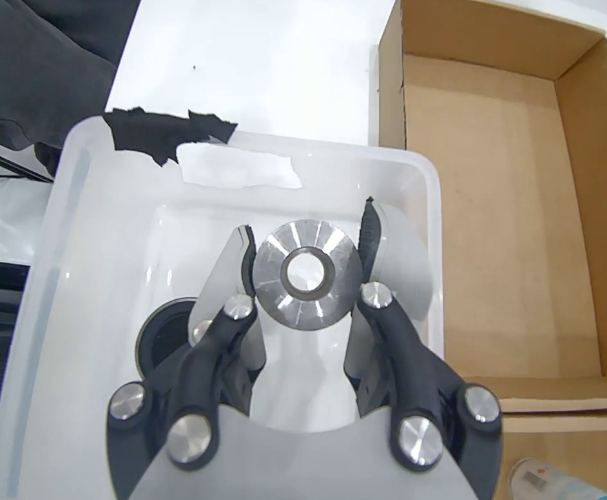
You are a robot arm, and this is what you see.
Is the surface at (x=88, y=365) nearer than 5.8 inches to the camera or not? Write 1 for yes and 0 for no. 0
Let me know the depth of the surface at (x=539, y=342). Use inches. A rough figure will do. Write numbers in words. ten inches
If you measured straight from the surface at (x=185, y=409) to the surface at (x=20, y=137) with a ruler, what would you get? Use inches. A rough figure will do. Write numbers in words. twenty-one inches
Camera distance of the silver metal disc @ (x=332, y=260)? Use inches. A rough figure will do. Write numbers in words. four inches
